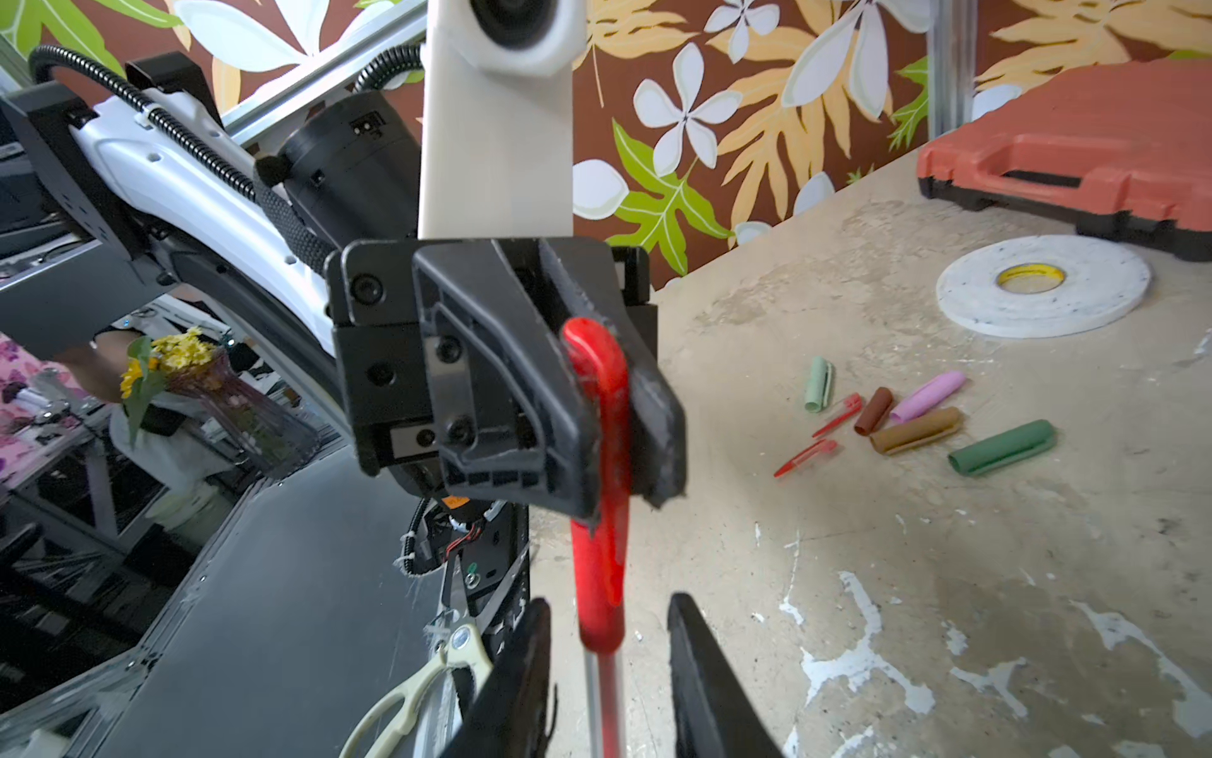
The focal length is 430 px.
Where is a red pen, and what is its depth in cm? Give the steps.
Location: (852, 401)
Endpoints: (821, 436), (860, 396)
Apparent size = √((860 − 821)² + (436 − 396)²) = 56 px
Actual size ≈ 4.5 cm
Distance from the camera = focal length × actual size / apparent size = 430 × 4.5 / 56 = 34.6 cm
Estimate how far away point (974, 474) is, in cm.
26.6
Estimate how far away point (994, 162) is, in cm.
41.9
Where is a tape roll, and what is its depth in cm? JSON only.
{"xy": [1100, 272], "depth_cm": 32.1}
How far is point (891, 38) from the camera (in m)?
0.580
